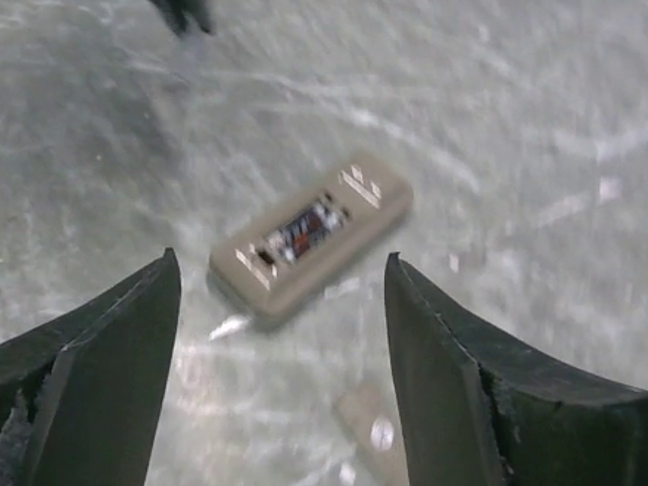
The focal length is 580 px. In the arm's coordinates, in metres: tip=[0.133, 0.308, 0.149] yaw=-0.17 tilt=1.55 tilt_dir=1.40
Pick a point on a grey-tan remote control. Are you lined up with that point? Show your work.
Grey-tan remote control: at (279, 259)
Going straight down, the gripper lands at: (228, 436)
Gap right in the image ≈ 0.016 m
Gap up in the image ≈ 0.083 m
Image right, in the arm's axes = (cos(yaw), sin(yaw)) = (cos(-0.17), sin(-0.17)) = (0.986, -0.169)
Image up, in the arm's axes = (-sin(yaw), cos(yaw)) = (0.169, 0.986)
Move = gap right × image right + gap up × image up = 0.016 × (0.986, -0.169) + 0.083 × (0.169, 0.986) = (0.030, 0.079) m
New position = tip + move = (0.133, 0.308) + (0.030, 0.079) = (0.163, 0.387) m
Distance to move = √(0.030² + 0.079²) = 0.085 m
Lined up (within 0.02 m)? 0.085 ≥ 0.02, so no
